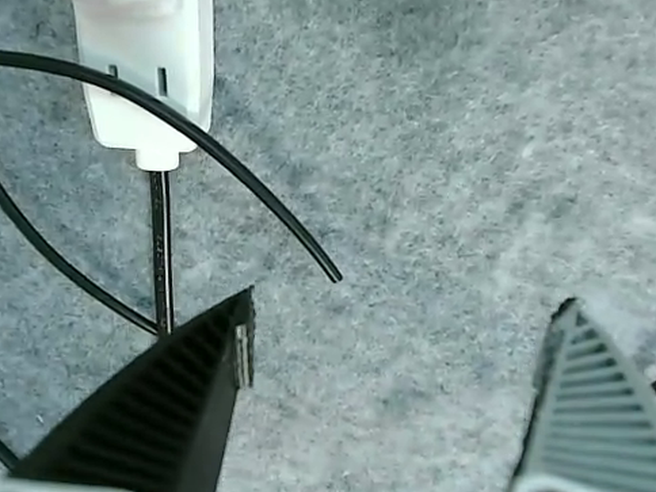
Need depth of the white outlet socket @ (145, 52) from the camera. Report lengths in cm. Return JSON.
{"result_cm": 19.3}
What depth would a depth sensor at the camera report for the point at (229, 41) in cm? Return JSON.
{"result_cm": 20.1}
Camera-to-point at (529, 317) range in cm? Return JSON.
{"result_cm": 22.6}
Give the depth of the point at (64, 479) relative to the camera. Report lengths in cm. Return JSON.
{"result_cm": 8.3}
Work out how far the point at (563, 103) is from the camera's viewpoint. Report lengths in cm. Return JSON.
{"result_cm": 20.2}
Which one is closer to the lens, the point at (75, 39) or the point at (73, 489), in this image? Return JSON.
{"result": "point at (73, 489)"}
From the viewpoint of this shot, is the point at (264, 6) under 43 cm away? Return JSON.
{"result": true}
